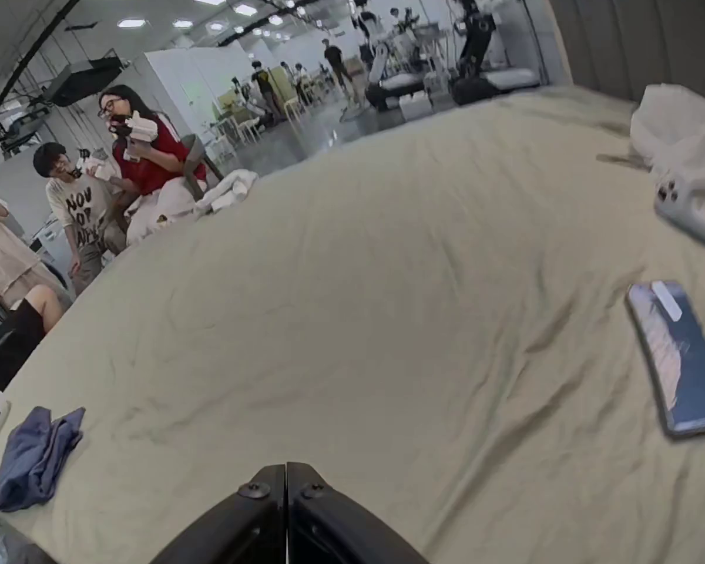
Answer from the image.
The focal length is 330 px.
**What is the depth value of the surface at column 575, row 253?**
1.1 feet

**What is the depth value of the surface at column 62, row 245?**
6.5 feet

**What is the depth value of the surface at column 496, row 283?**
1.1 feet

**What is the depth value of the surface at column 130, row 161?**
4.5 feet

**What is the depth value of the surface at column 410, row 137?**
2.8 feet

